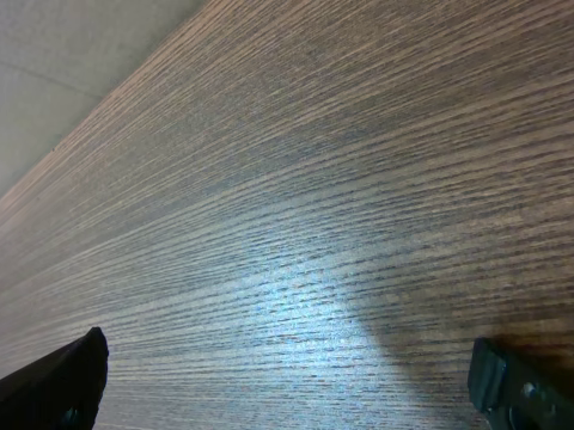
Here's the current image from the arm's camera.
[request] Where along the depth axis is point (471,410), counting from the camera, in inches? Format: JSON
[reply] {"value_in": 3.9}
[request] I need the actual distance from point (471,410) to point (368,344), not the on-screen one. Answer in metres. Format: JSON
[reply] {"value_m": 0.032}
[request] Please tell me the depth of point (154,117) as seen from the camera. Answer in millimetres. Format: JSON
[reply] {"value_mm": 210}
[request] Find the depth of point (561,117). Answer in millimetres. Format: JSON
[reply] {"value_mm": 94}
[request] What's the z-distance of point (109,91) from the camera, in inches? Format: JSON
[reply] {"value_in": 9.7}
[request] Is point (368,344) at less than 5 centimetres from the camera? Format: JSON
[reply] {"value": false}
